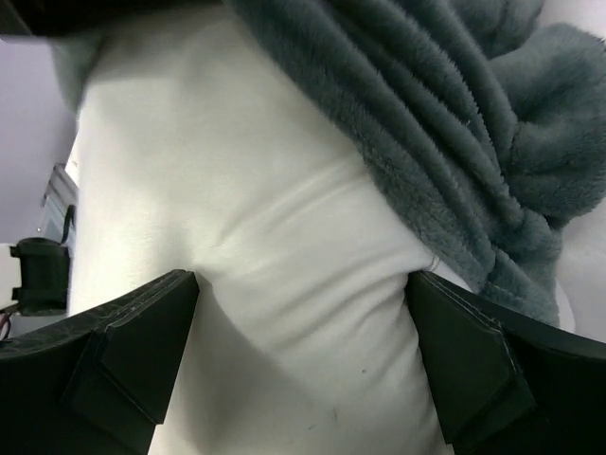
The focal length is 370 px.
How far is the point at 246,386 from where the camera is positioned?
12.9cm

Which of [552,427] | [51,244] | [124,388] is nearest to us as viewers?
[552,427]

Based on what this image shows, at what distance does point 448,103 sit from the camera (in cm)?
13.3

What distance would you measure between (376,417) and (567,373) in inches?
2.86

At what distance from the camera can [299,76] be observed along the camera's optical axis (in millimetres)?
127

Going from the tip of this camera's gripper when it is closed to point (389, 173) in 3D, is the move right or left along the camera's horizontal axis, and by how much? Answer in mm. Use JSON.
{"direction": "right", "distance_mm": 33}

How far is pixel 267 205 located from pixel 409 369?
7.4 centimetres

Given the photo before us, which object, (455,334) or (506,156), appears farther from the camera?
(506,156)

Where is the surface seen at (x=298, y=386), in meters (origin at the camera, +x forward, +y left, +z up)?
(0.125, 0.001, -0.054)

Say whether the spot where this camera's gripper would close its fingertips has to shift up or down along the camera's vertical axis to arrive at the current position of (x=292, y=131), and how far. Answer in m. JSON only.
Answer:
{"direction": "up", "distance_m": 0.054}

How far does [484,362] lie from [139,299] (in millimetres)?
93

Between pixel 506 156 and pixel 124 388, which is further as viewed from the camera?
pixel 506 156

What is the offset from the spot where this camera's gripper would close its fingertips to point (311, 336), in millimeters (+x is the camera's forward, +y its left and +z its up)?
(-24, -7, -18)

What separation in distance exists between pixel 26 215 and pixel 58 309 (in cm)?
37.9

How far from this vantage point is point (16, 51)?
0.558 meters

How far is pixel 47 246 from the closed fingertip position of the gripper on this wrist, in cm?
40.5

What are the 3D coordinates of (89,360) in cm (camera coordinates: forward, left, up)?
(7.8, 4.5, -2.8)

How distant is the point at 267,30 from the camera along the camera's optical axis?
12.5cm

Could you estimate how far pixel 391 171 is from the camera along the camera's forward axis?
0.414ft

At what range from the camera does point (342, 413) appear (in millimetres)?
121

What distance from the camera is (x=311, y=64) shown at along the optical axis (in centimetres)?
12.5

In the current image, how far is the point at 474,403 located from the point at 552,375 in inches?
1.36

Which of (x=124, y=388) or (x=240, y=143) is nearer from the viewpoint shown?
(x=124, y=388)

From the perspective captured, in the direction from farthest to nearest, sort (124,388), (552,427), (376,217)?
1. (376,217)
2. (124,388)
3. (552,427)

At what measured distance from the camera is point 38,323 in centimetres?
56.8

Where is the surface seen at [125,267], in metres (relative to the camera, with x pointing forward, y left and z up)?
(0.147, 0.070, -0.016)

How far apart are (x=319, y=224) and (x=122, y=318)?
6.8 cm
